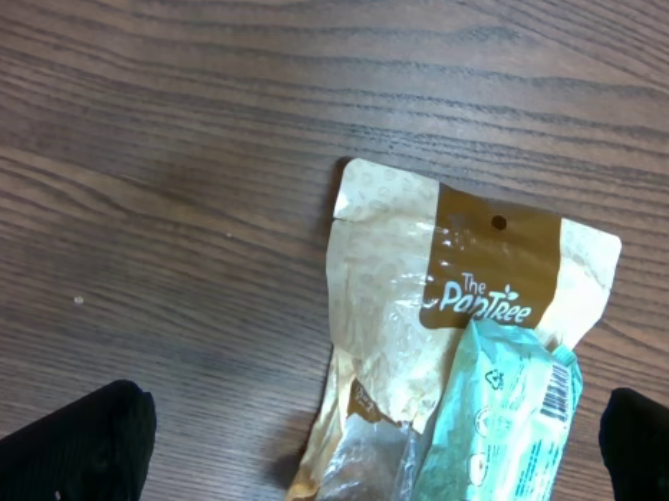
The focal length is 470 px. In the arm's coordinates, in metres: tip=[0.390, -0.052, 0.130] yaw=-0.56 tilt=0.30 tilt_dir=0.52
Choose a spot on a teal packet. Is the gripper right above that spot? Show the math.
Teal packet: pixel (513, 392)
Going straight down, the gripper lands at: (334, 275)
Gap right in the picture ≈ 0.075 m
Gap up in the picture ≈ -0.048 m
Picture right, in the arm's axes = (cos(yaw), sin(yaw)) = (cos(-0.56), sin(-0.56)) = (0.847, -0.531)
Picture up, in the arm's axes = (-sin(yaw), cos(yaw)) = (0.531, 0.847)
Move = gap right × picture right + gap up × picture up = 0.075 × (0.847, -0.531) + (-0.048) × (0.531, 0.847) = (0.038, -0.080) m
New position = tip + move = (0.390, -0.052) + (0.038, -0.080) = (0.428, -0.132) m
Distance to move = √(0.038² + (-0.080)²) = 0.089 m
Lined up (within 0.02 m)? 0.089 ≥ 0.02, so no
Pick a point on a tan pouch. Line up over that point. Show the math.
Tan pouch: pixel (447, 257)
Going straight down, the gripper lands at: (334, 275)
Gap right in the picture ≈ 0.048 m
Gap up in the picture ≈ 0.009 m
Picture right, in the arm's axes = (cos(yaw), sin(yaw)) = (cos(-0.56), sin(-0.56)) = (0.847, -0.531)
Picture up, in the arm's axes = (-sin(yaw), cos(yaw)) = (0.531, 0.847)
Move = gap right × picture right + gap up × picture up = 0.048 × (0.847, -0.531) + 0.009 × (0.531, 0.847) = (0.045, -0.018) m
New position = tip + move = (0.390, -0.052) + (0.045, -0.018) = (0.435, -0.070) m
Distance to move = √(0.045² + (-0.018)²) = 0.048 m
Lined up to begin with (within 0.02 m)? 0.048 ≥ 0.02, so no
